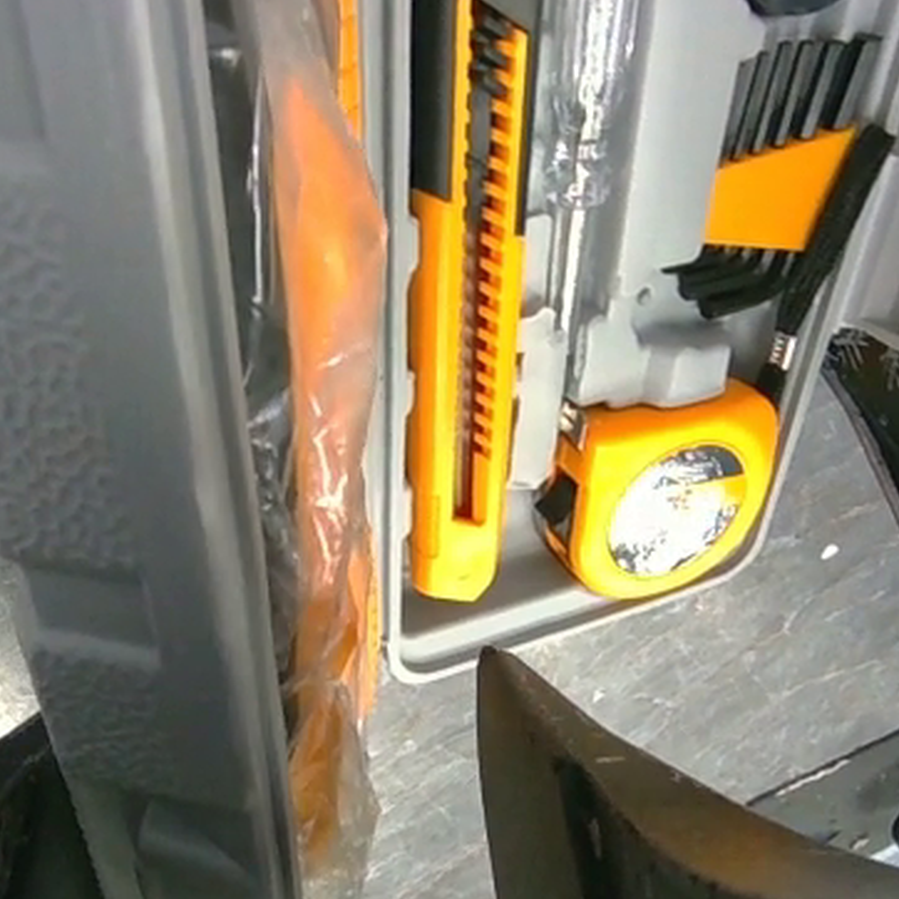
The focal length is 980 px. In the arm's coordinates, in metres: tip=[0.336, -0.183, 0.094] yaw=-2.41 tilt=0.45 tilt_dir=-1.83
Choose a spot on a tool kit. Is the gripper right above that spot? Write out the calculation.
Tool kit: at (646, 185)
Spot straight below the gripper: (167, 433)
Gap right in the picture ≈ 0.099 m
Gap up in the picture ≈ 0.048 m
Picture right, in the arm's axes = (cos(yaw), sin(yaw)) = (cos(-2.41), sin(-2.41)) = (-0.744, -0.668)
Picture up, in the arm's axes = (-sin(yaw), cos(yaw)) = (0.668, -0.744)
Move = gap right * picture right + gap up * picture up = 0.099 * (-0.744, -0.668) + 0.048 * (0.668, -0.744) = (-0.042, -0.102) m
Target = tip + move = (0.336, -0.183) + (-0.042, -0.102) = (0.294, -0.285) m
Length of the move = sqrt((-0.042)^2 + (-0.102)^2) = 0.110 m
Lined up (within 0.02 m)? 0.110 >= 0.02, so no
